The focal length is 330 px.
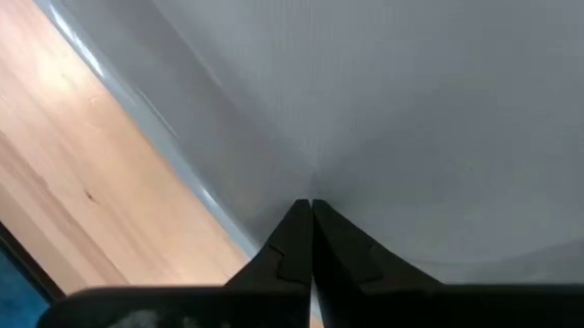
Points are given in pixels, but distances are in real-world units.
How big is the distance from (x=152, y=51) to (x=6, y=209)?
0.193 metres

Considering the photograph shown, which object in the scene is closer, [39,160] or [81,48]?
[81,48]

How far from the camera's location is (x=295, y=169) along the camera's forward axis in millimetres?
107

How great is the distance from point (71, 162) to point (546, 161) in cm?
18.8

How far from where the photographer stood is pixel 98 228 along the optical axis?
17.7cm

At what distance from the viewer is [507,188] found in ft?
0.277

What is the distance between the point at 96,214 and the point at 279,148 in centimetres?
12.3

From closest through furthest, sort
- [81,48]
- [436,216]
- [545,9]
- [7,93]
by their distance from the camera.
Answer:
[545,9]
[436,216]
[81,48]
[7,93]

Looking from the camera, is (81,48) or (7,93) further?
(7,93)

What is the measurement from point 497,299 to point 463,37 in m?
0.060

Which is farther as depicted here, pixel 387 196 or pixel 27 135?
pixel 27 135

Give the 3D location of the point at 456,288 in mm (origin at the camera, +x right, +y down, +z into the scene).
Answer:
(17, 13, 35)

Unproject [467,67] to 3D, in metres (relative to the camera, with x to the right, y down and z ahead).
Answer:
(0.040, -0.022, 0.075)

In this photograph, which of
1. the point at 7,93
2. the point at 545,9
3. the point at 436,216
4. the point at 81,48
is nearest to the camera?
the point at 545,9

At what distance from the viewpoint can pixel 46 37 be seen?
12.7 cm

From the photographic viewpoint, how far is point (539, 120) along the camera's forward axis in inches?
2.92

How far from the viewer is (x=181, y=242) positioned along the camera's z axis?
151 millimetres

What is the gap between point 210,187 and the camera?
0.127 meters

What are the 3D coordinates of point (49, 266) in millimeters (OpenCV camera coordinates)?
(-171, 72, 228)

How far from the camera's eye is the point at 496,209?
0.289 feet

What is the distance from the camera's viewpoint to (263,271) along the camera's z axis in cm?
6.0

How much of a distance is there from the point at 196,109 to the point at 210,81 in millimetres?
13
